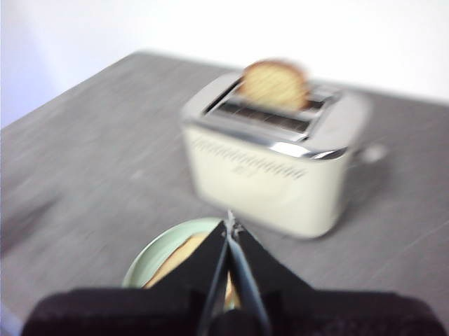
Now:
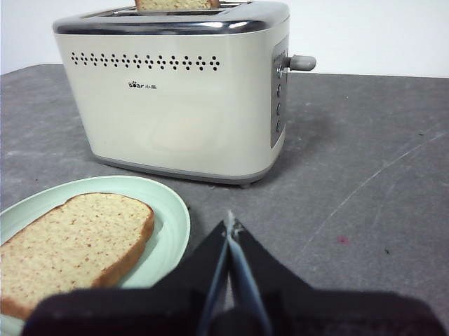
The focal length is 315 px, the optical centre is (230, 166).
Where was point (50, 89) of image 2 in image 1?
[151, 95]
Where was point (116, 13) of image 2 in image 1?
[225, 102]
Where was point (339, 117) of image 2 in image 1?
[402, 165]
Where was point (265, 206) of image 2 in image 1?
[325, 262]
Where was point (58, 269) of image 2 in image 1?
hidden
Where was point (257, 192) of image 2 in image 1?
[319, 246]
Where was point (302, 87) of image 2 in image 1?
[374, 116]
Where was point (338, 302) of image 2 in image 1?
on the gripper
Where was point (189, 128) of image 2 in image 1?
[274, 201]
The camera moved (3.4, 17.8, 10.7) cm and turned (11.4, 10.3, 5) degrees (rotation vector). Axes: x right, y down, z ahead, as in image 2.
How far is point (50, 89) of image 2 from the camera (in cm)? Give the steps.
In image 1: (151, 95)
Lens distortion: small
Corrected for the turn = (151, 95) rotated by (-11.4, -10.3, -5) degrees = (86, 166)
Disparity in y = 166 − 89 = 77 px
Pixels from centre = 166 − 166 = 0 px
Depth = (focal length × move down − pixels from centre × move ahead) ÷ disparity = (315 × 17.8 − 0 × 10.7) ÷ 77 = (5607 − 0) ÷ 77 = 5607 ÷ 77 = 72.8 cm
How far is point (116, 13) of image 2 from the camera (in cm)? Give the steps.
In image 1: (225, 102)
Lens distortion: small
Corrected for the turn = (225, 102) rotated by (-11.4, -10.3, -5) degrees = (165, 168)
Disparity in y = 168 − 13 = 155 px
Pixels from centre = 168 − 166 = 2 px
Depth = (focal length × move down − pixels from centre × move ahead) ÷ disparity = (315 × 17.8 − 2 × 10.7) ÷ 155 = (5607 − 21.4) ÷ 155 = 5585.6 ÷ 155 = 36.0 cm
